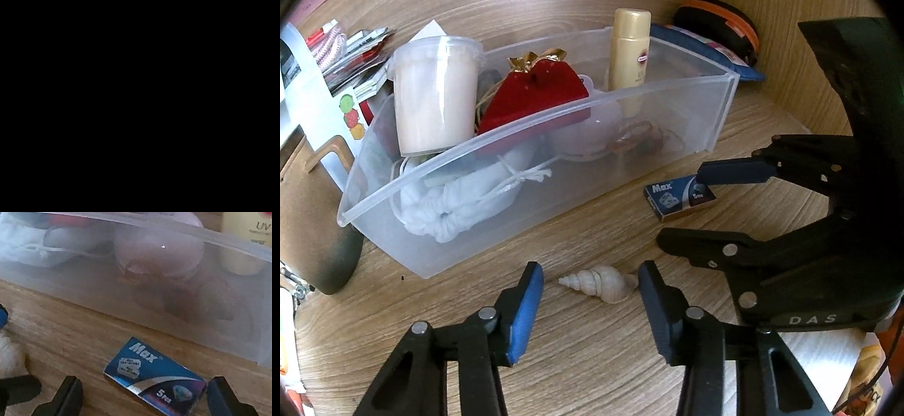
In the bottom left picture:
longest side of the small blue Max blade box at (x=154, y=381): 48mm.
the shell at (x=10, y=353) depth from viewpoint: 125mm.
